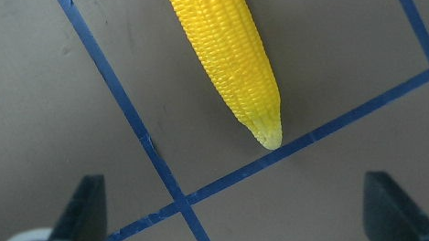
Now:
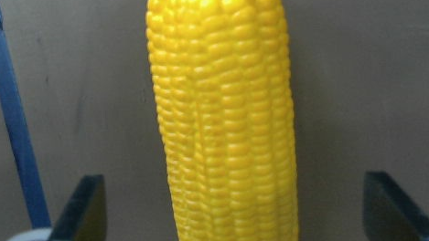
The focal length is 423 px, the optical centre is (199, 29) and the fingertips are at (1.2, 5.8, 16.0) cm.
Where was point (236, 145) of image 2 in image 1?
out of view
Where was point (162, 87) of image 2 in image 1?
out of view
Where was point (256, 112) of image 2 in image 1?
out of view
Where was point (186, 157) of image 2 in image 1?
[194, 17]
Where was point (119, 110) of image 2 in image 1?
[151, 25]
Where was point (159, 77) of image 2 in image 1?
out of view
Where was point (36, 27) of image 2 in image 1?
out of view
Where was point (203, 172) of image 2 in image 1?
[204, 18]
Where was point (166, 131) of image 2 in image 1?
[180, 11]
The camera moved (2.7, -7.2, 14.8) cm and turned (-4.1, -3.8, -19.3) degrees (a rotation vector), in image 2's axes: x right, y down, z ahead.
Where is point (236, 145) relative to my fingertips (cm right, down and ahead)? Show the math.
Match in image 1: out of view, so can't triangulate
Depth by eye ≈ 14.3 cm
Right of the camera = (x - centre x) * depth / focal length = (236 - 199) * 14.3 / 423 = 1.3 cm
Down from the camera = (y - centre y) * depth / focal length = (145 - 29) * 14.3 / 423 = 3.9 cm
From the fingertips = (right, down, depth) - fingertips = (1.3, 3.9, 14.3) - (1.2, 5.8, 16.0) = (0.1, -1.9, -1.7) cm
Between the fingers? no
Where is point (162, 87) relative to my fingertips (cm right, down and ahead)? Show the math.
Match in image 1: out of view, so can't triangulate
Depth by eye ≈ 15.2 cm
Right of the camera = (x - centre x) * depth / focal length = (162 - 199) * 15.2 / 423 = -1.3 cm
Down from the camera = (y - centre y) * depth / focal length = (87 - 29) * 15.2 / 423 = 2.1 cm
From the fingertips = (right, down, depth) - fingertips = (-1.3, 2.1, 15.2) - (1.2, 5.8, 16.0) = (-2.5, -3.7, -0.8) cm
Between the fingers? no
